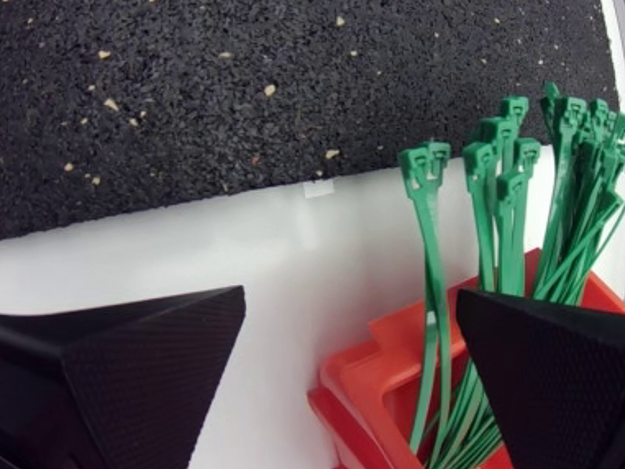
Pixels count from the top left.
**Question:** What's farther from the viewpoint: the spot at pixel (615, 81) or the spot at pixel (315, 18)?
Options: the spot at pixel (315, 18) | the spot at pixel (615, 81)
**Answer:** the spot at pixel (615, 81)

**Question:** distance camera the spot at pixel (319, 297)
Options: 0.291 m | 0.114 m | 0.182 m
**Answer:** 0.182 m

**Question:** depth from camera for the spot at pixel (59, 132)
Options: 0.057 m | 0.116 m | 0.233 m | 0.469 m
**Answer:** 0.116 m

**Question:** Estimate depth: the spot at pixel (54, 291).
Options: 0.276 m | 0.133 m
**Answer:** 0.133 m

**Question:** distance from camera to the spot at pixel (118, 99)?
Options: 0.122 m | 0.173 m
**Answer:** 0.122 m

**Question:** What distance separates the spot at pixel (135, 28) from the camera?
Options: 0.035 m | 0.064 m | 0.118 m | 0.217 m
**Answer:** 0.118 m

